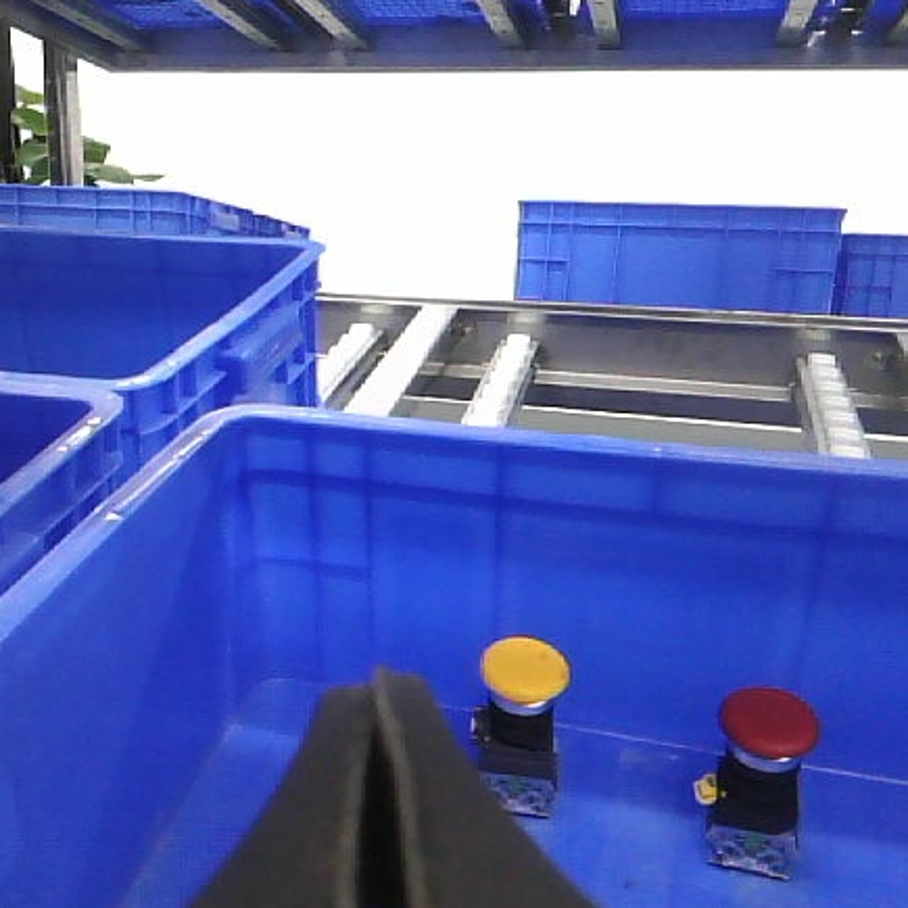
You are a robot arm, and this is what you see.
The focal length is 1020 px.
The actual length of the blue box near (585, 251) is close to 34.5 cm.
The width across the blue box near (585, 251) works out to 11.1 cm.
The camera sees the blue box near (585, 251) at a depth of 119.6 cm.
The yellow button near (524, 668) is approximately 3.6 cm in width.
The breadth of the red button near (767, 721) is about 3.6 cm.
